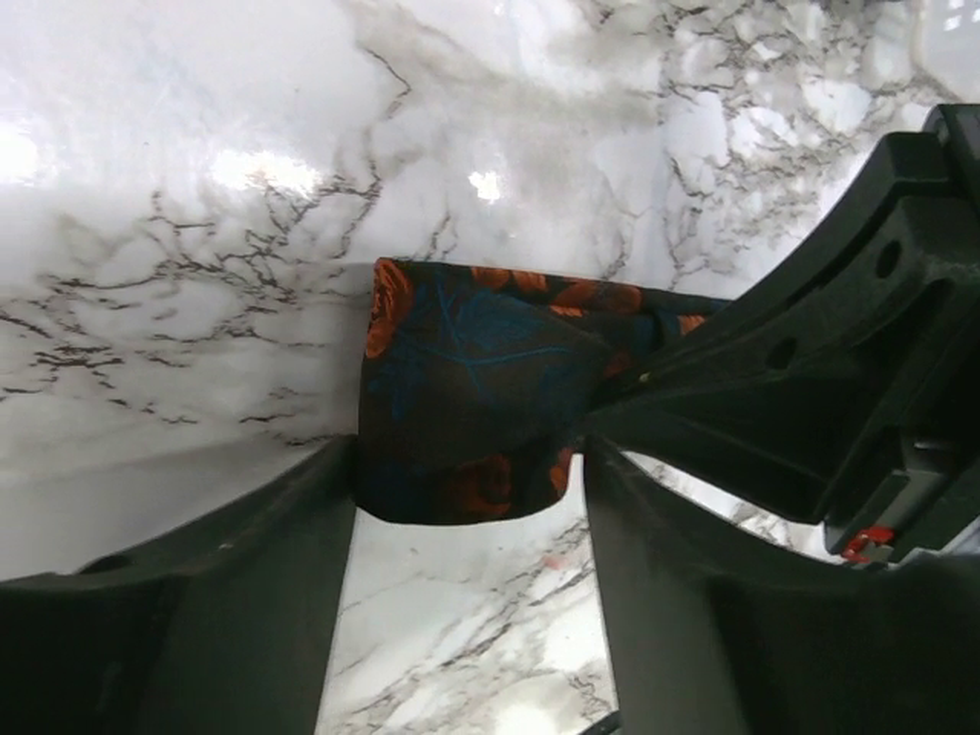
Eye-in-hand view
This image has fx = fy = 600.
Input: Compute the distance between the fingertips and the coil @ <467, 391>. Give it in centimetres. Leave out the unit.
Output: 1.8
